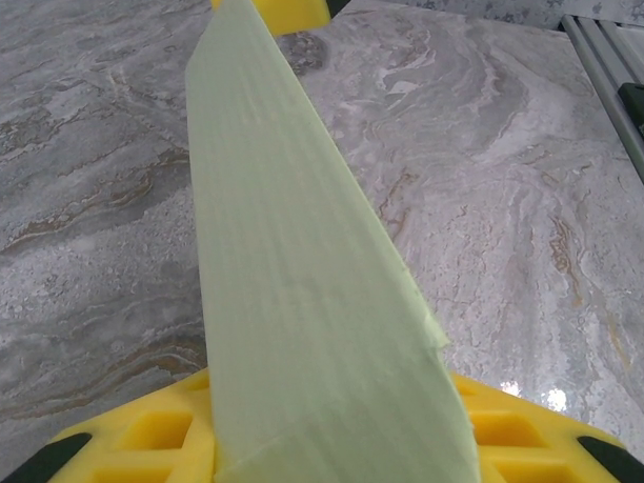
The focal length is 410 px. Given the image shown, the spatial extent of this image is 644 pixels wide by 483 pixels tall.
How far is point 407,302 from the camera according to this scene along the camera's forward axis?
2.18 inches

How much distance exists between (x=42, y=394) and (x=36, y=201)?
133mm

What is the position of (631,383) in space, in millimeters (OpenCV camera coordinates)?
(161, 74, 210)

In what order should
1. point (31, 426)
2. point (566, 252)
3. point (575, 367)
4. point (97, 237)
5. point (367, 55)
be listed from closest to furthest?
1. point (31, 426)
2. point (575, 367)
3. point (97, 237)
4. point (566, 252)
5. point (367, 55)

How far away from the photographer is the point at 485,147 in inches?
13.42

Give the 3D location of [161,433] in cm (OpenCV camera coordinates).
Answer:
(-2.6, 3.2, 6.8)

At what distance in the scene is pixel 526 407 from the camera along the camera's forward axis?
0.229 feet

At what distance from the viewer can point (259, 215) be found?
0.270 feet

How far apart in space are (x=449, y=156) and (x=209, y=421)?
303mm

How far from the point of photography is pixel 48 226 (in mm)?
249

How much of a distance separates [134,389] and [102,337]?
1.36 inches

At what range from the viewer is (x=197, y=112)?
128mm

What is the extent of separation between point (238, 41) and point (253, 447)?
0.367 feet

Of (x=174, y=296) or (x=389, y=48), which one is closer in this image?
(x=174, y=296)

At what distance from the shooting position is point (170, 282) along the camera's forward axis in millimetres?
230

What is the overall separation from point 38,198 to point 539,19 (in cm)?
65.9

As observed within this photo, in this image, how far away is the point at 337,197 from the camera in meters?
0.07

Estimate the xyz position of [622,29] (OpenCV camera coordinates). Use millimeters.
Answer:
(408, -287, 549)

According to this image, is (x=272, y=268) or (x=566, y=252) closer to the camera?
(x=272, y=268)

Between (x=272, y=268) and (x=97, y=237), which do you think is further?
(x=97, y=237)

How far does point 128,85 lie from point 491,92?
0.34m

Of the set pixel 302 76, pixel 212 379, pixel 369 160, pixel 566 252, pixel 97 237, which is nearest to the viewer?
pixel 212 379

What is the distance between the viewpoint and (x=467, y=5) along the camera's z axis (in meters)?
0.59
